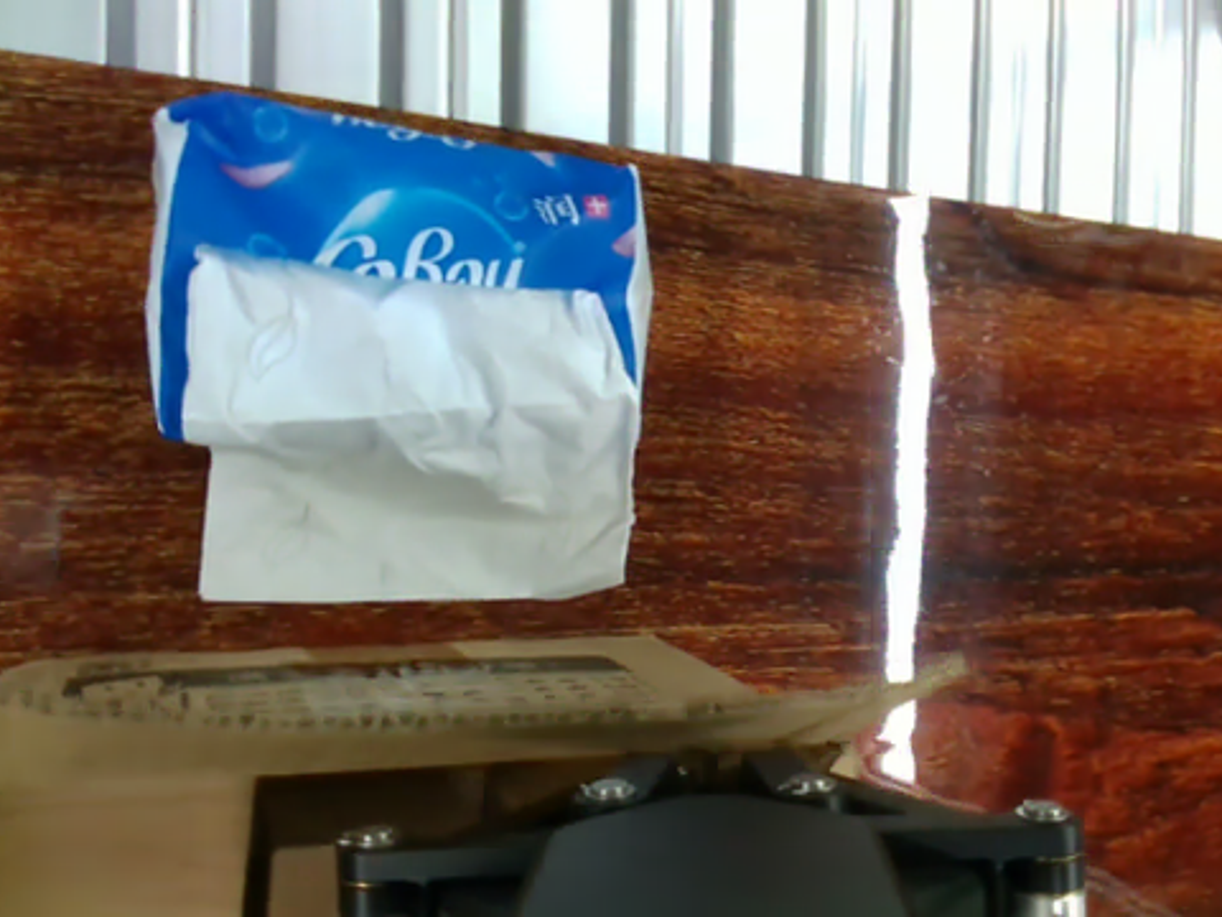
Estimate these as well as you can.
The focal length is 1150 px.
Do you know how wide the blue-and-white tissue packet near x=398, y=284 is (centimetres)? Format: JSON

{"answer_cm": 14.3}

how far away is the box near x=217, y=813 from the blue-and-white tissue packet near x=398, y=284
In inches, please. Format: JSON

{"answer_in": 6.0}

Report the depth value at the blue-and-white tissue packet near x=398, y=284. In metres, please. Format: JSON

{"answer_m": 0.336}

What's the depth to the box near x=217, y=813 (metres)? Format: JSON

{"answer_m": 0.305}

